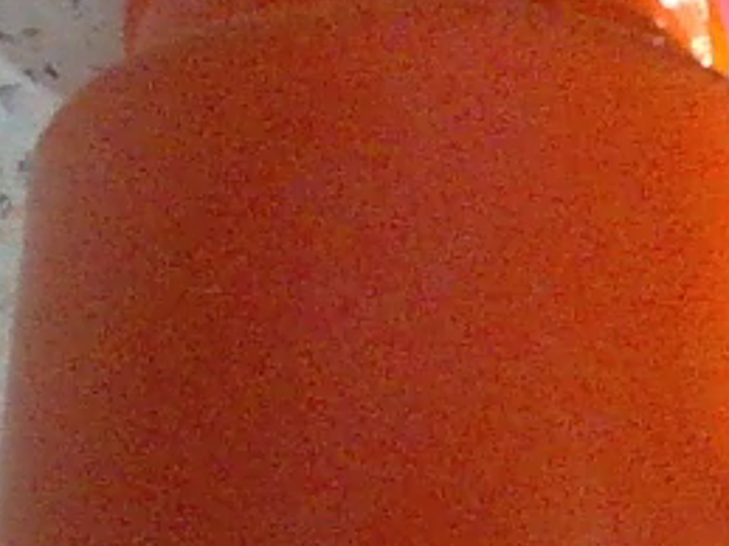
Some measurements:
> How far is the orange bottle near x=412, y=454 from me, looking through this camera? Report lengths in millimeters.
50 mm
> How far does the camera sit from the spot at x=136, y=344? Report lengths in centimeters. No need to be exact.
5 cm
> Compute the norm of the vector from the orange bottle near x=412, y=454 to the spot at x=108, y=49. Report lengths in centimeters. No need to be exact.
9 cm
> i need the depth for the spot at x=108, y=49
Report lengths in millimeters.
123 mm
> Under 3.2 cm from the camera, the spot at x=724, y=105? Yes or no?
no
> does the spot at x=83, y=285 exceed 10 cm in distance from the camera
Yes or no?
no
